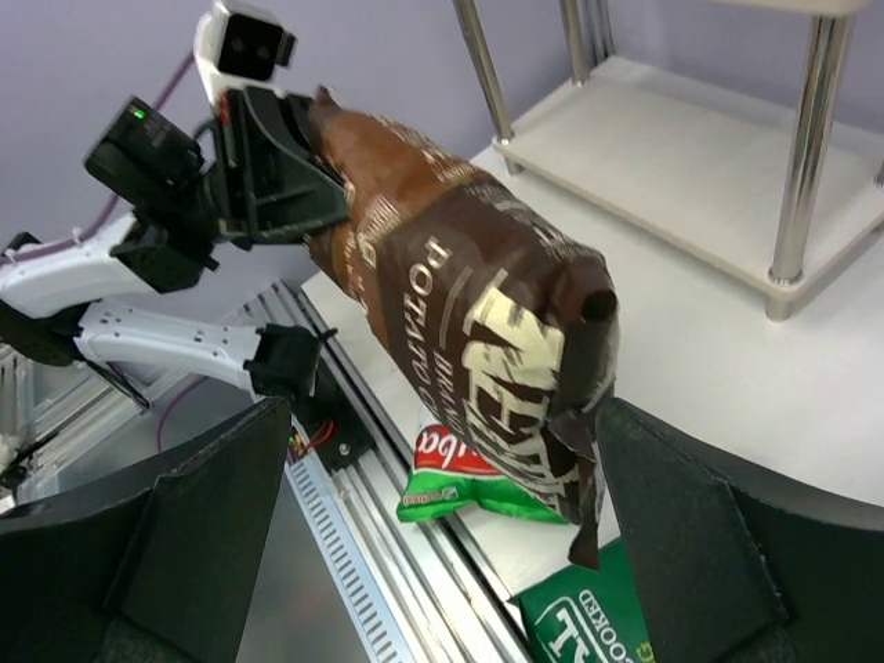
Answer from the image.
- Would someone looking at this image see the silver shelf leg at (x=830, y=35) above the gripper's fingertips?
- Yes.
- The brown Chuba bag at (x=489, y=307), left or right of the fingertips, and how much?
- Probably 0.017 m right.
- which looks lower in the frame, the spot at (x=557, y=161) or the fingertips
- In the frame, the fingertips appear lower than the spot at (x=557, y=161).
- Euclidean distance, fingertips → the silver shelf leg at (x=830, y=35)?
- 0.382 m from the fingertips.
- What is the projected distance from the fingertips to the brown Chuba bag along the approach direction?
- 0.050 m more.
